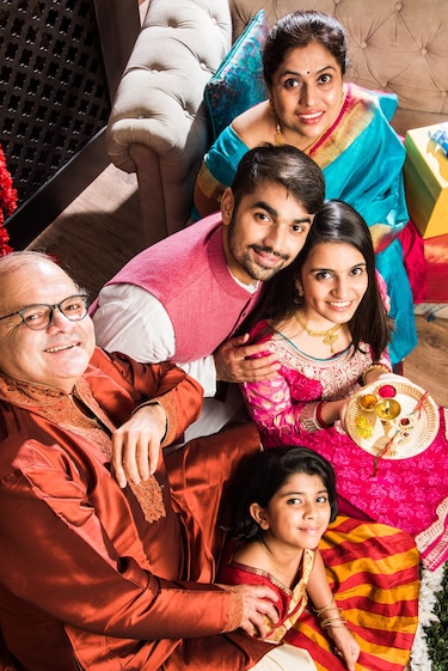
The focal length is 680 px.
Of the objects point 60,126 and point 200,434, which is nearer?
point 200,434

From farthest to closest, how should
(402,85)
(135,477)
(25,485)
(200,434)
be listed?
(402,85) → (200,434) → (135,477) → (25,485)

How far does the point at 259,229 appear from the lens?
1.65 meters

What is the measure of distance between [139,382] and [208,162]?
77 centimetres

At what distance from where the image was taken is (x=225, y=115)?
2259mm

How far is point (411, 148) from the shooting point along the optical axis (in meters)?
2.22

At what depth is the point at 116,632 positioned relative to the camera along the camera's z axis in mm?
1296

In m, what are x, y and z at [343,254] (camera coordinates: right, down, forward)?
(0.30, -0.21, 1.71)

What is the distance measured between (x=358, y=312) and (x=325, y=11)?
1226 mm

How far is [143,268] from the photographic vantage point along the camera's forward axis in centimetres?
172

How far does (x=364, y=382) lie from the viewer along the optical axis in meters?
1.96

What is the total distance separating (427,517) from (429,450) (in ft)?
0.65

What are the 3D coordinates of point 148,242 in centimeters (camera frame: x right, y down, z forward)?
(-28, -35, 256)

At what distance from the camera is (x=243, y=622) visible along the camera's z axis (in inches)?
59.4

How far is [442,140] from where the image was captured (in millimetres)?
2181

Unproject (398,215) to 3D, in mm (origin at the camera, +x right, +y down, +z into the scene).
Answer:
(571, -391, 2210)

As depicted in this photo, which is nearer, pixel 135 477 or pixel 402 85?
pixel 135 477

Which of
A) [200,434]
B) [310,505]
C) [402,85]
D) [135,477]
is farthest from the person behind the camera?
[402,85]

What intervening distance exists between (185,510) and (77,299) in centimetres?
66

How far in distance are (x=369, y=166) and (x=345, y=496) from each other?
1033mm

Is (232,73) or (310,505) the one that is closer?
(310,505)

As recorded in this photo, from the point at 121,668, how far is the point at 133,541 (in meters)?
0.25

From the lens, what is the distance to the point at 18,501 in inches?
46.7
